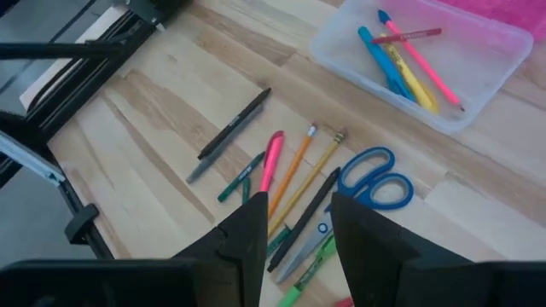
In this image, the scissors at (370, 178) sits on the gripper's right.
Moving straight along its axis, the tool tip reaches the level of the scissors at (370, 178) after 18.9 cm.
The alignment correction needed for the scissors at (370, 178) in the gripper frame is 10.0 cm to the right and 7.9 cm down.
